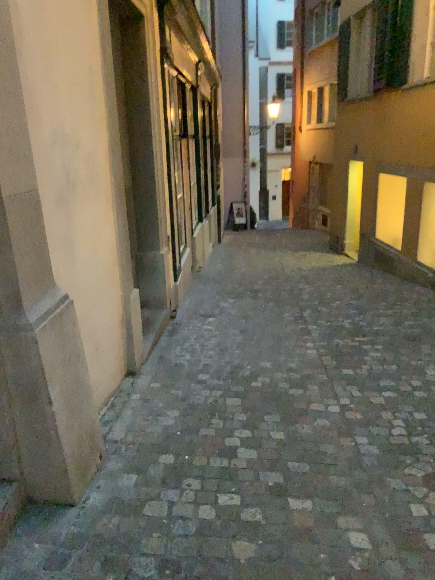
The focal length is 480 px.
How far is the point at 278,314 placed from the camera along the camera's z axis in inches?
196

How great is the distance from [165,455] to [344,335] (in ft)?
8.09

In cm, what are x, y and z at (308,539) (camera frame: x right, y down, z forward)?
(35, 98, 183)

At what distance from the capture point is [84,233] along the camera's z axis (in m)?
2.57

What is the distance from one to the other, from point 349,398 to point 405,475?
2.77 ft

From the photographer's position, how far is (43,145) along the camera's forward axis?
2.10m

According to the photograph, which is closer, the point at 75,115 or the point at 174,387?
the point at 75,115

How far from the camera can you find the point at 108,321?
303 centimetres

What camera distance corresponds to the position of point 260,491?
82.4 inches

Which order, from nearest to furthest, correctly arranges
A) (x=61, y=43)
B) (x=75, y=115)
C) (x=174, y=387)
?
(x=61, y=43)
(x=75, y=115)
(x=174, y=387)

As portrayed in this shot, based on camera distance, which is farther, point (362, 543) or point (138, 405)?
point (138, 405)

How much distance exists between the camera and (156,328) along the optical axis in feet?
14.3

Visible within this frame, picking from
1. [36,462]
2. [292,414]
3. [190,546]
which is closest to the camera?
[190,546]

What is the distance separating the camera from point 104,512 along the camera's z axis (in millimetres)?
1919

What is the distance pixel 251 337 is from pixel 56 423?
255cm

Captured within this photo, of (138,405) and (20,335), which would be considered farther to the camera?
(138,405)

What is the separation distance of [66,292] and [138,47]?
3.01 metres

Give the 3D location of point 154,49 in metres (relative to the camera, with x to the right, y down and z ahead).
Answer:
(-0.58, -2.17, 4.43)

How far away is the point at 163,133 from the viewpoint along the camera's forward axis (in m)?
4.69

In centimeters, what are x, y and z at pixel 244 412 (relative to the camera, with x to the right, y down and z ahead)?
(17, 77, 286)

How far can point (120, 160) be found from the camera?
324 cm

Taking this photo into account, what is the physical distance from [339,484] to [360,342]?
84.2 inches

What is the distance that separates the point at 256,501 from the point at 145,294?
101 inches
